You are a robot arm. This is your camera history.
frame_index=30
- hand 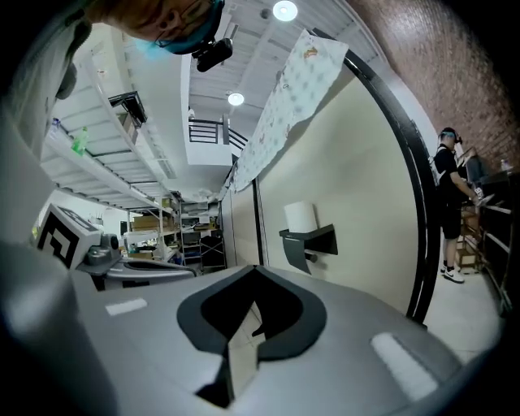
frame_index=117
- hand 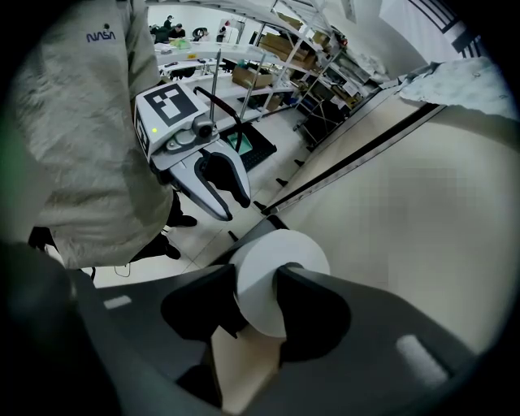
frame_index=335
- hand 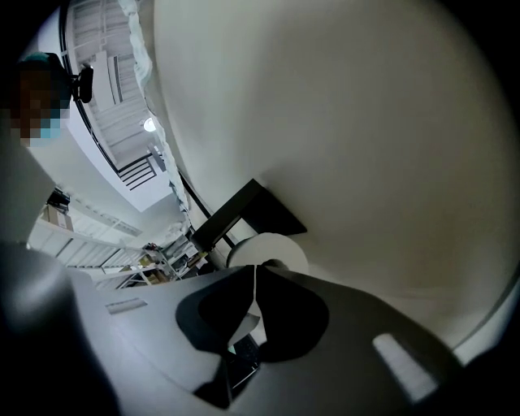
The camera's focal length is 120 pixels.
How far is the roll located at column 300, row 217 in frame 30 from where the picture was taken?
0.37 m

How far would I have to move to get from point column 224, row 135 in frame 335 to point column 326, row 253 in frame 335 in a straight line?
0.21 m

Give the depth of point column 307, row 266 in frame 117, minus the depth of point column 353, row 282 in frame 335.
-0.04 m

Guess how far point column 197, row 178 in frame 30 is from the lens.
3.04 m

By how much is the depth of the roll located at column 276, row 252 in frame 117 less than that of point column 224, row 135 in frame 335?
0.04 m

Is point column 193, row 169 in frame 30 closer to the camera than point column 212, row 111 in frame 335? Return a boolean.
False

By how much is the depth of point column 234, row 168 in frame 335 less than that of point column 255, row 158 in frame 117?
1.26 m

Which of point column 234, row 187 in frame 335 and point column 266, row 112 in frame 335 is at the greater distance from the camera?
Point column 234, row 187 in frame 335

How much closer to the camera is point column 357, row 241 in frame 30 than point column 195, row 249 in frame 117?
0.75 m

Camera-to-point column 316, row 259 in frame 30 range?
0.33 m

